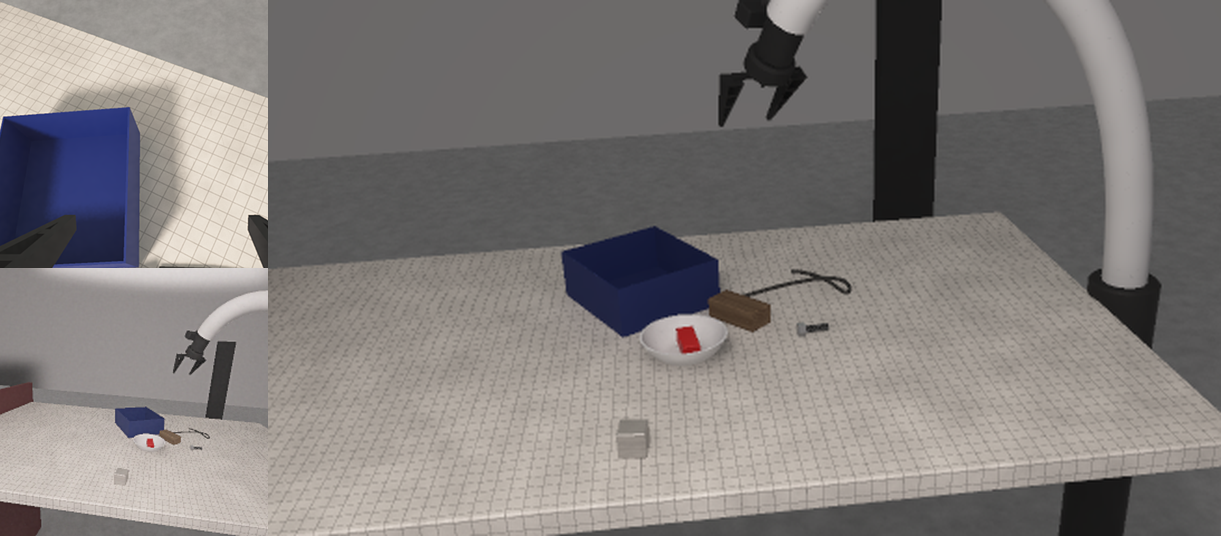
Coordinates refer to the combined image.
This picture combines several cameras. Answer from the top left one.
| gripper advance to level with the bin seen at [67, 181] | 0.26 meters |
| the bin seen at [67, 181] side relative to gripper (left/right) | left |
